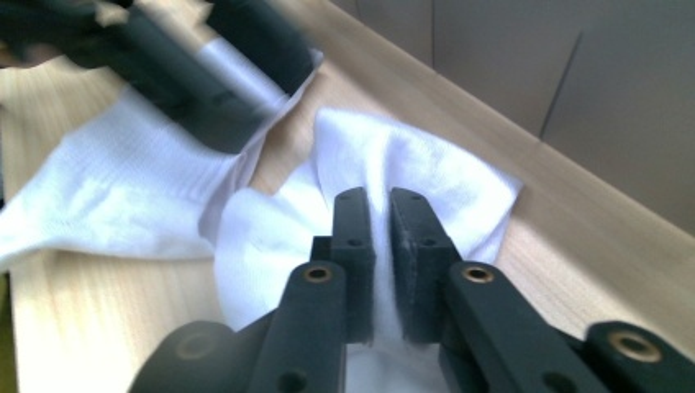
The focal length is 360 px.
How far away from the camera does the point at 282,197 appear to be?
0.431ft

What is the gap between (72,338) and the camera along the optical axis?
0.13 m

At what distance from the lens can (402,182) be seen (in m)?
0.11

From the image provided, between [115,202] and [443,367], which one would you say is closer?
[443,367]

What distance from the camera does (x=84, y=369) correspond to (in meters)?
0.12

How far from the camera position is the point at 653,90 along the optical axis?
0.298 feet

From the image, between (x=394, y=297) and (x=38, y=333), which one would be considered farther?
(x=38, y=333)

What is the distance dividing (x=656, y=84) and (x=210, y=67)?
0.11 metres

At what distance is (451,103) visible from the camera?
0.16 m

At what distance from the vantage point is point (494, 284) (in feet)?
0.21

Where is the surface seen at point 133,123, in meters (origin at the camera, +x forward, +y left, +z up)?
(0.137, 0.082, 0.028)

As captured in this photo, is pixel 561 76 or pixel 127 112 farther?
pixel 127 112

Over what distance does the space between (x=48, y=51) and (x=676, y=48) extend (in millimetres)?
148

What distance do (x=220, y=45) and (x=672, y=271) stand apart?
0.508 ft

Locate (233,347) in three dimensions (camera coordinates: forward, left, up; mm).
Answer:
(55, 17, -24)

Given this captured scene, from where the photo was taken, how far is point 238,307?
9.6 centimetres

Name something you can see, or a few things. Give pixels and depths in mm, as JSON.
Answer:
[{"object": "white sock", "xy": [425, 176], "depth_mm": 109}]

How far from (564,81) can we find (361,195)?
7.5 cm
